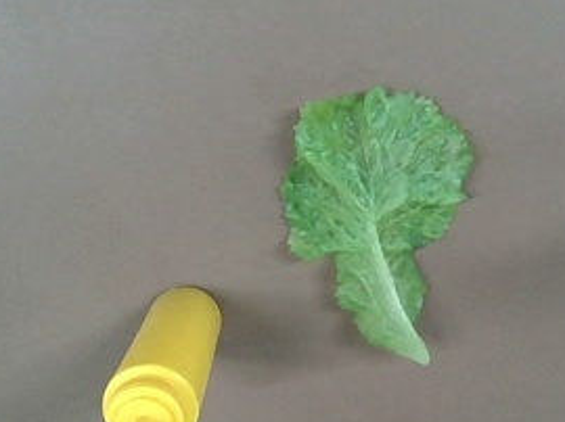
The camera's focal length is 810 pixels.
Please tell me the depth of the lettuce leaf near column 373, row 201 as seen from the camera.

Somewhere near 0.49 meters.

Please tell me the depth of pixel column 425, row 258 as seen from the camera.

Somewhere near 0.52 meters.

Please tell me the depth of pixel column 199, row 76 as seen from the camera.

Somewhere near 0.50 meters.

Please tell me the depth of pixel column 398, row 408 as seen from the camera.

Somewhere near 0.55 meters.

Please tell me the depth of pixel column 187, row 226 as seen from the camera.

Somewhere near 0.52 meters.

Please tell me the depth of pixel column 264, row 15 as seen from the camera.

Somewhere near 0.49 meters.

